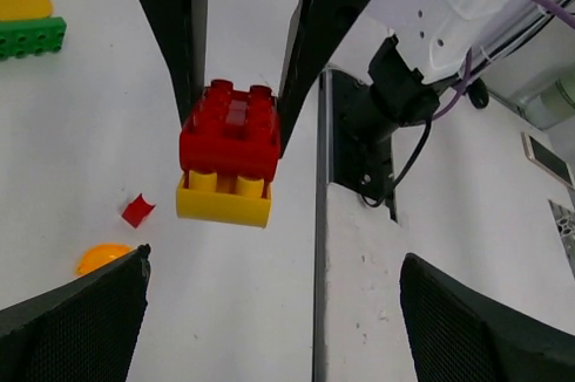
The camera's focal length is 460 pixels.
### How much more forward travel do the fingers need to be level with the green brick at 6,39 in cm? Round it. Format: JSON
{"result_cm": 25}

### How far apart are the fingertips and the yellow lego at 215,197 in cm? Round it. Format: JSON
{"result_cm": 3}

### how much do we shift the wrist sideways to center the fingers on the green brick at 6,39
I need it in cm. Round it. Format: JSON Positive means right.
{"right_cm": -23}

